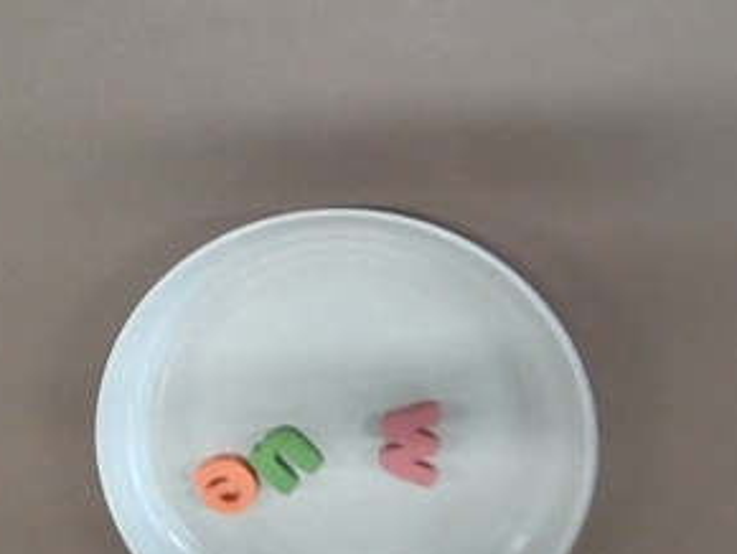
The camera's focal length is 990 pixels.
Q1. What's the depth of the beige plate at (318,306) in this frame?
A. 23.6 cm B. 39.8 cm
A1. B. 39.8 cm

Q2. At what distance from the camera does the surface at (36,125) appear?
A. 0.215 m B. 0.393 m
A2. B. 0.393 m

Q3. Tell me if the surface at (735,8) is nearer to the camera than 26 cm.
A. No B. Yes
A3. A. No

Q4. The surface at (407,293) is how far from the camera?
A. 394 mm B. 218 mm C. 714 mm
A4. A. 394 mm

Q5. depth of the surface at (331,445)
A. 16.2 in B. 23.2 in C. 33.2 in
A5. A. 16.2 in

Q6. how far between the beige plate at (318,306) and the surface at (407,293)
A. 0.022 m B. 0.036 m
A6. B. 0.036 m

